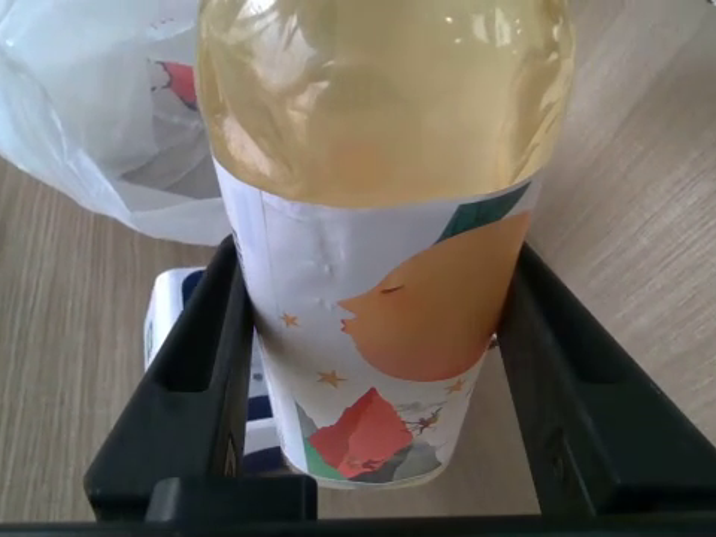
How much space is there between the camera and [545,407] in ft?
0.31

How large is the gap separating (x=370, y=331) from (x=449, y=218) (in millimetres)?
30

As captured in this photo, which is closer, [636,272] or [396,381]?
[396,381]

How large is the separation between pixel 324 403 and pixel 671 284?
302 millimetres

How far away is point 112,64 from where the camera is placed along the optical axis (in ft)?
1.10

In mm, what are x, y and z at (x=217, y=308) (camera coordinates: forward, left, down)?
(106, 31, 9)

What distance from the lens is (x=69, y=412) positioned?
21.0cm

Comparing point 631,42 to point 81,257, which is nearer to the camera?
point 81,257

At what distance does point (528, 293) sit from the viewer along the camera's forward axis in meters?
0.11

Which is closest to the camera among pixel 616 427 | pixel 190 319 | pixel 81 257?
pixel 616 427

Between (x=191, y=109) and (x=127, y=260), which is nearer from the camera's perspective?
(x=127, y=260)

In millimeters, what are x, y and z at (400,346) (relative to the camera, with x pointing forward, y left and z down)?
(104, -9, 17)

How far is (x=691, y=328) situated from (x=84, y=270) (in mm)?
365

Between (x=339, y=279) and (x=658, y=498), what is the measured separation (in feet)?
0.19

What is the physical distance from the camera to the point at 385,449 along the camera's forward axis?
0.13 metres

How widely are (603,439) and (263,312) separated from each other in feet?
0.22

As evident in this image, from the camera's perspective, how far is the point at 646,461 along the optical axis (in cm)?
7.4

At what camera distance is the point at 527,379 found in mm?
104

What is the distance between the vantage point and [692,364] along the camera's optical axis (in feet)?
1.02

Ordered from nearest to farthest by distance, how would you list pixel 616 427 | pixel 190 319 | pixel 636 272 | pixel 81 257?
pixel 616 427, pixel 190 319, pixel 81 257, pixel 636 272

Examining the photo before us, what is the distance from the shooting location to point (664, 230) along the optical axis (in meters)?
0.34

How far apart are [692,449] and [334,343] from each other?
0.06 metres

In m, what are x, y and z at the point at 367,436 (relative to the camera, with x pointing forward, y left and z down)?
(0.125, -0.002, 0.043)
